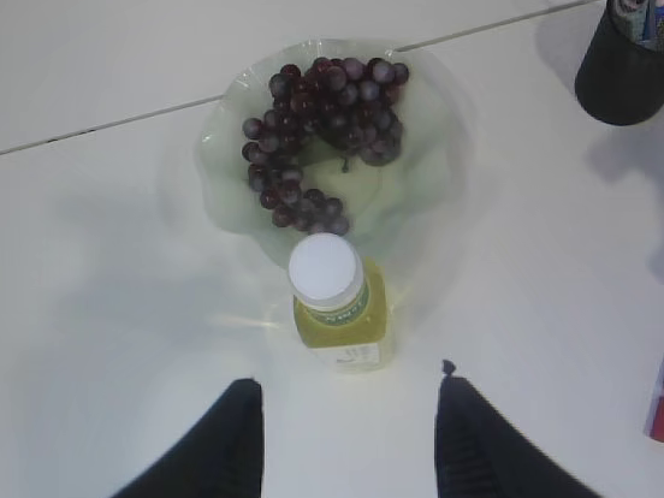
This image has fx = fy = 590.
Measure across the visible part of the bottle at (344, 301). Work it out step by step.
Actual span ≈ 5.9 cm
Endpoints: (294, 308), (385, 297)
Span in the image = sqrt((385 - 294)^2 + (308 - 297)^2) = 92 px
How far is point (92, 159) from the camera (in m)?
0.60
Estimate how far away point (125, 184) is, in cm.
59.1
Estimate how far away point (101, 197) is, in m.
0.59
